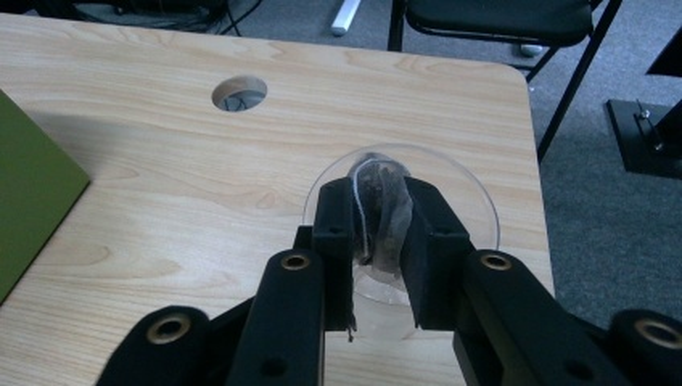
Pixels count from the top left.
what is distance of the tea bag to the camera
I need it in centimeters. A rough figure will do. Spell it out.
ten centimetres
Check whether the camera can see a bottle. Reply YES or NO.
NO
